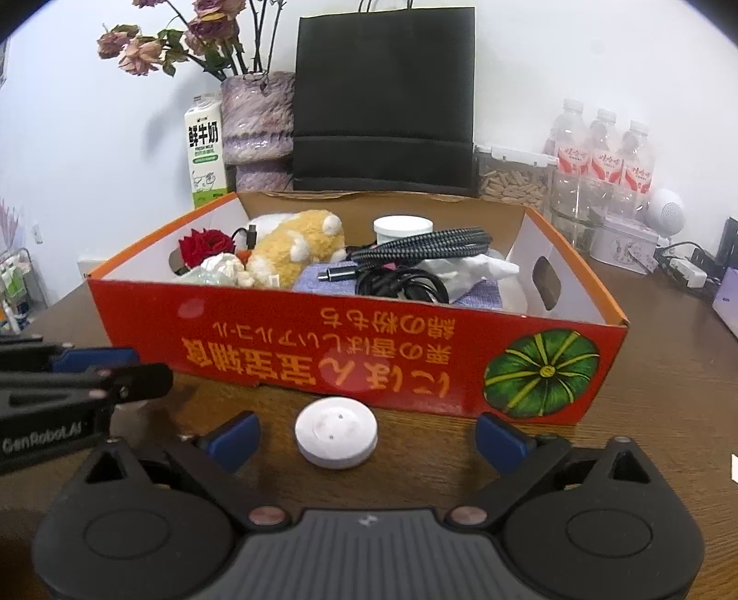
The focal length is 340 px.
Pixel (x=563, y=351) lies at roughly 5.5 inches from the camera.
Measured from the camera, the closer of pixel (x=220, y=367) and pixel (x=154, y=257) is pixel (x=220, y=367).
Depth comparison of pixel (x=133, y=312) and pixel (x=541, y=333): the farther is pixel (x=133, y=312).
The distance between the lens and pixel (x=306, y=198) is 14.4 inches.
